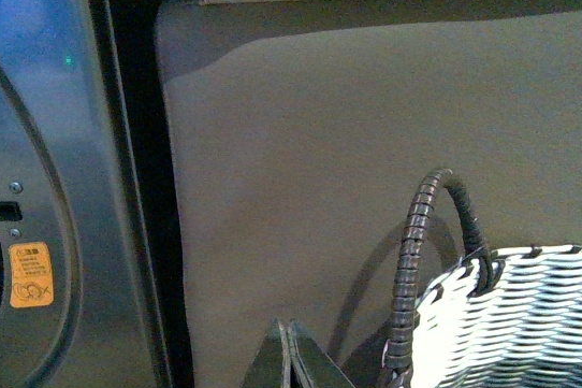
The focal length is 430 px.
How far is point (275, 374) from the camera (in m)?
0.078
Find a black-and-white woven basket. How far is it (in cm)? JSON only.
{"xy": [507, 358], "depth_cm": 38.6}
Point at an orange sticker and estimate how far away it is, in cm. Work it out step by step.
Location: (30, 276)
Endpoints: (11, 275), (53, 275)
Size in pixels = 53 − 11 = 42 px
Actual size ≈ 3.6 cm
Distance = focal length × actual size ÷ size in pixels = 430 × 3.6 ÷ 42 = 36.9 cm
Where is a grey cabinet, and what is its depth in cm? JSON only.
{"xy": [346, 163], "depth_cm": 29.9}
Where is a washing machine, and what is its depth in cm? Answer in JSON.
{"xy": [25, 185], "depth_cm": 30.3}
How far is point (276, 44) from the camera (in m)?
0.263
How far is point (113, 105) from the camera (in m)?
0.280
